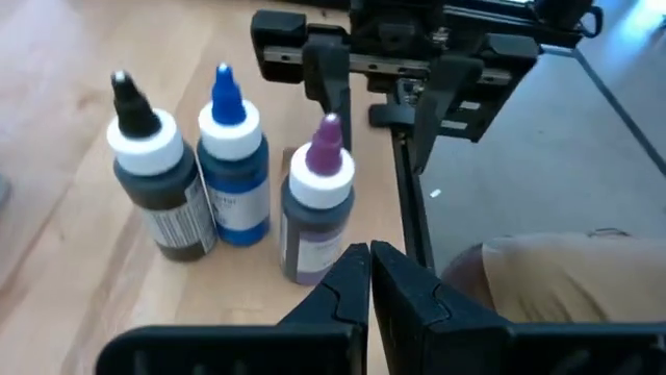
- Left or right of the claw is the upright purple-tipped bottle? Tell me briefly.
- Compared with the jaws, the upright purple-tipped bottle is off to the left.
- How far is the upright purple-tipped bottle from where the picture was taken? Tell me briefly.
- From the lens, the upright purple-tipped bottle is about 13.9 cm away.
